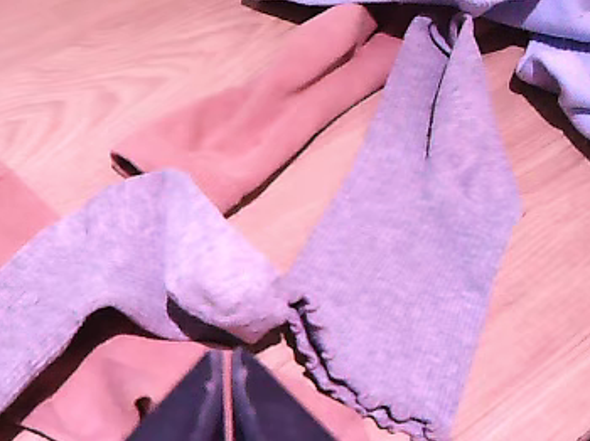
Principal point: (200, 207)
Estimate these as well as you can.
position of the grey-lilac sock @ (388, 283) wrt camera, x right, y down, z forward, units m?
Answer: [0.082, 0.033, 0.332]
